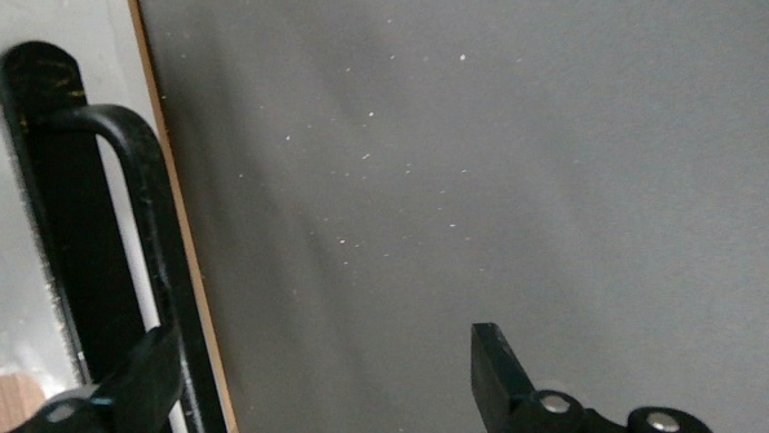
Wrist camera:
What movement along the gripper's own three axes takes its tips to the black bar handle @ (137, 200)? 6 centimetres left / 5 centimetres up / 0 centimetres back.
